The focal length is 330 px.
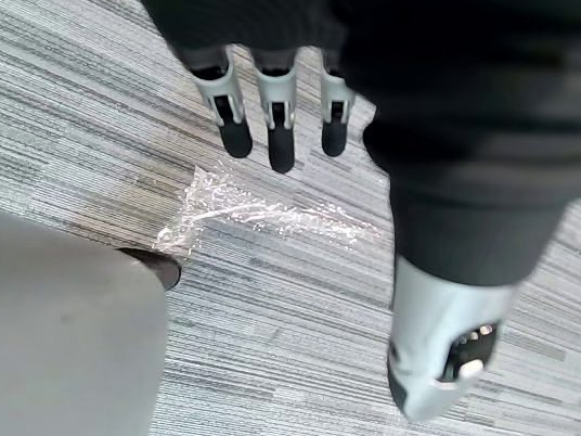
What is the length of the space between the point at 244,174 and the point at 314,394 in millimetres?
410

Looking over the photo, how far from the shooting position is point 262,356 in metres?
0.56

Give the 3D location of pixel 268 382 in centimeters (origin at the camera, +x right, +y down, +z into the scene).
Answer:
(-3.7, 28.0, 56.4)

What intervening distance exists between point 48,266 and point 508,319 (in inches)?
35.03

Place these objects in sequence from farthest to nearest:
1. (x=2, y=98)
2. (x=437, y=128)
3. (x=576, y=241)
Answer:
(x=576, y=241)
(x=2, y=98)
(x=437, y=128)

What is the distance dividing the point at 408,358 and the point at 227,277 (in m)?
0.50

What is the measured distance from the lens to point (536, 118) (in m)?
0.05

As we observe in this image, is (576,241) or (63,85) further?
(576,241)

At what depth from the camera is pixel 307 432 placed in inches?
22.73

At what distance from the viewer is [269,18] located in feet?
0.26

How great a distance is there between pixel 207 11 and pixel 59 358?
16.3 cm

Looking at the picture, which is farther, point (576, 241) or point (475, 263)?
point (576, 241)

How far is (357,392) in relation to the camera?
24.09 inches

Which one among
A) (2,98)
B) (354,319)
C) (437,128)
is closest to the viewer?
(437,128)

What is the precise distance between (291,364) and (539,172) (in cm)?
58.6

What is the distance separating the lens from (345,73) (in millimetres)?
72

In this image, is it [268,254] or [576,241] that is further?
[576,241]

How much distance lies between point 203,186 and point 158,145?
3.50 inches

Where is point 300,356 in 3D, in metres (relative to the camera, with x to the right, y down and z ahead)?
(0.020, 0.245, 0.584)

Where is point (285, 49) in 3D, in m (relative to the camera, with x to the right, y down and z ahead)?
(-0.001, -0.045, 0.089)

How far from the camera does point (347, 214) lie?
0.63 meters

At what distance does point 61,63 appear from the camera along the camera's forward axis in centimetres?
50.5

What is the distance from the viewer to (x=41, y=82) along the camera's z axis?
49.6 centimetres
